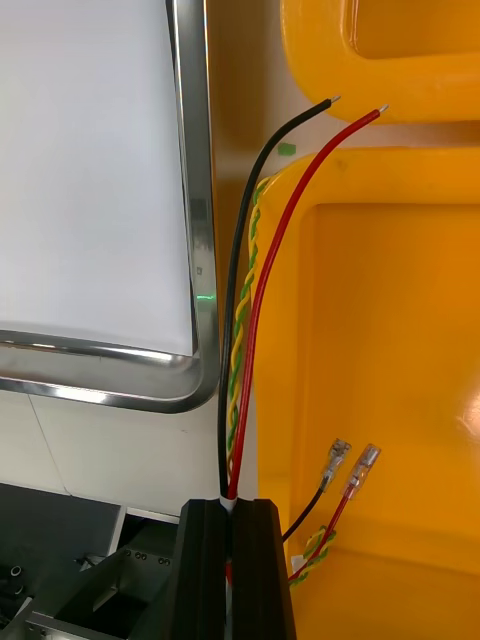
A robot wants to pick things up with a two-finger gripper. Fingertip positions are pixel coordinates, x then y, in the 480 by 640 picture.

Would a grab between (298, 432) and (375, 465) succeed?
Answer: Yes

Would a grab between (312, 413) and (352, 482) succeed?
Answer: No

